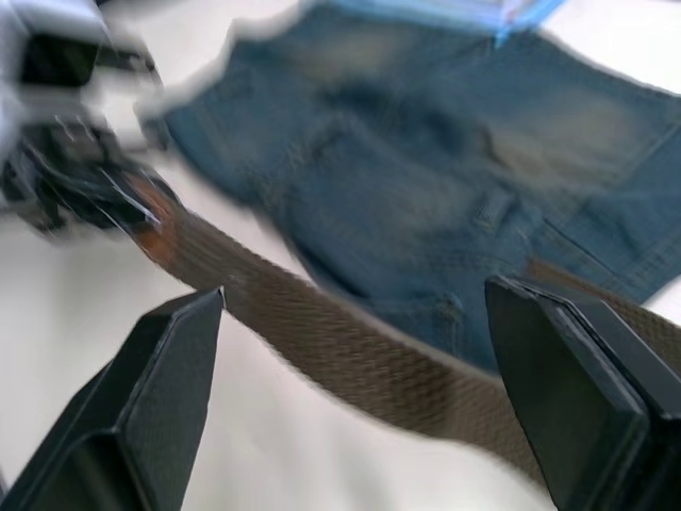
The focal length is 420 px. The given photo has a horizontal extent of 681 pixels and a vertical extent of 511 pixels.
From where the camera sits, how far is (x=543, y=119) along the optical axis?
14.28 inches

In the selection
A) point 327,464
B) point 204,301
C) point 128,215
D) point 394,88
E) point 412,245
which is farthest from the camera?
point 394,88

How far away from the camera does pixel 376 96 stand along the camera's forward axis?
1.299ft

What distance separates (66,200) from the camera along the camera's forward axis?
0.20m

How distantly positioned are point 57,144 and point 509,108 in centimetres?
34.8

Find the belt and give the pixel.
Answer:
(351, 357)

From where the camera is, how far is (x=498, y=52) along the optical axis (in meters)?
0.42

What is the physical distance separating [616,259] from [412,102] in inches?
8.52

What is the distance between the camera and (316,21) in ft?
1.64

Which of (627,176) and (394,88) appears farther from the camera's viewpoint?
(394,88)

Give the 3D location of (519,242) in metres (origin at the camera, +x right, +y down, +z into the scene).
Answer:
(0.128, -0.006, 0.290)

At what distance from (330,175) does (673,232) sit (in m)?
0.25

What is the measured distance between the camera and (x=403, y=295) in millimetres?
272

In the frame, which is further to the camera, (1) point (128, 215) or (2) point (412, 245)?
(2) point (412, 245)

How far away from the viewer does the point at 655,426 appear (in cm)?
5.4

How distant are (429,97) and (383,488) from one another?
0.33 meters

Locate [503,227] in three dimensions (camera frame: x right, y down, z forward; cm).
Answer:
(12.0, -1.7, 29.8)

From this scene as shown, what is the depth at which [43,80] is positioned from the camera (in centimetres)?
19.7
